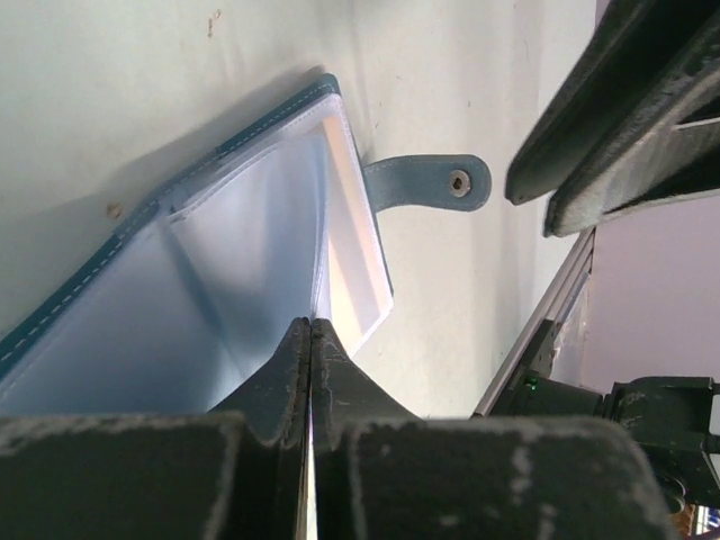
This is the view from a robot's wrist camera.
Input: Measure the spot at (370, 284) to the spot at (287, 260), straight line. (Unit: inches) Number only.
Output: 1.8
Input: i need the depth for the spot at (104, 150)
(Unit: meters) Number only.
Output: 0.108
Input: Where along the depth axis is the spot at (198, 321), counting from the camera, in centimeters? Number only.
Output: 13.2
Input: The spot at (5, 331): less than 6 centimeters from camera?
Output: No
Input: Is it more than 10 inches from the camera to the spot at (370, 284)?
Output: No
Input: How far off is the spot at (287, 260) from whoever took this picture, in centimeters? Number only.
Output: 15.1
